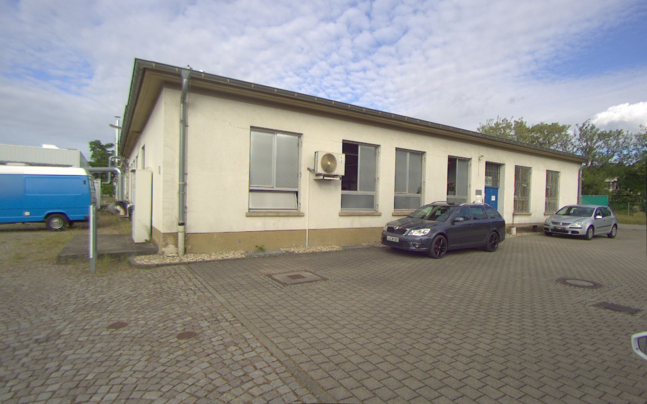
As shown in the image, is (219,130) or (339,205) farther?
(339,205)

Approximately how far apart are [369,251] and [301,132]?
152 inches

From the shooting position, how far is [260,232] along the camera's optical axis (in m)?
9.21

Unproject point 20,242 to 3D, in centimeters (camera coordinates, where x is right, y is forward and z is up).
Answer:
(-890, 967, -108)

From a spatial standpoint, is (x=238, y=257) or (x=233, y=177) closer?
(x=238, y=257)

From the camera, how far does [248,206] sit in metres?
9.13

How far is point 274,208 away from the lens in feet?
31.3

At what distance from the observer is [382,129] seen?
11.5m

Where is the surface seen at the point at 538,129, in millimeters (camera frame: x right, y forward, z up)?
(29622, 46140, 10097)

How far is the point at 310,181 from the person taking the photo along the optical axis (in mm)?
9972

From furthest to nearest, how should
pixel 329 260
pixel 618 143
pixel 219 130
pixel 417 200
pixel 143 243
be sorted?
pixel 618 143 > pixel 417 200 > pixel 143 243 > pixel 219 130 > pixel 329 260

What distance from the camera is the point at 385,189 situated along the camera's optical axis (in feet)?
38.3

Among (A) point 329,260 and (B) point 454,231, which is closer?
(A) point 329,260

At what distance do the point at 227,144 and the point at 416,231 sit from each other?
538 cm

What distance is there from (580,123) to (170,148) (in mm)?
52761

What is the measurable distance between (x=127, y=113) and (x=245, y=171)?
19.5 feet

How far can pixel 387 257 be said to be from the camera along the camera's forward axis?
8501mm

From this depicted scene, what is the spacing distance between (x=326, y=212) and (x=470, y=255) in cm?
430

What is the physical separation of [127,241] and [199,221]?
273 centimetres

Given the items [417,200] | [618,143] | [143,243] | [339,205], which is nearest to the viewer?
[143,243]

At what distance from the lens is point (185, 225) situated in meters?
8.11

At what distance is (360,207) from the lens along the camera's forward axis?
11.2 metres

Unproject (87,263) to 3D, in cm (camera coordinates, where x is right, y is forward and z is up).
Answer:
(-499, 694, -119)
